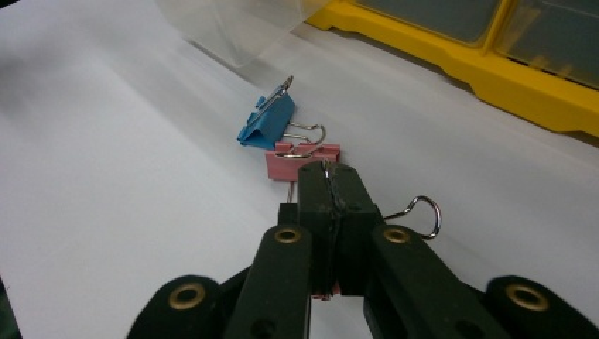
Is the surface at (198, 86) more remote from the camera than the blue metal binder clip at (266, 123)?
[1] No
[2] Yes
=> 2
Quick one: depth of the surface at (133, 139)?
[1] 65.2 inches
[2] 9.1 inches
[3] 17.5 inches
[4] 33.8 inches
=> 2
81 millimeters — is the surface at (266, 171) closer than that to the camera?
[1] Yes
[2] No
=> 2
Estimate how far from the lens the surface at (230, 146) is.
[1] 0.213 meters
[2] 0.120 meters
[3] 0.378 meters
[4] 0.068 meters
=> 1
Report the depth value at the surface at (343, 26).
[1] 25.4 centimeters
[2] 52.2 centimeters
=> 1
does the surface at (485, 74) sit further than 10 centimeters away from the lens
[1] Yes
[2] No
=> 1
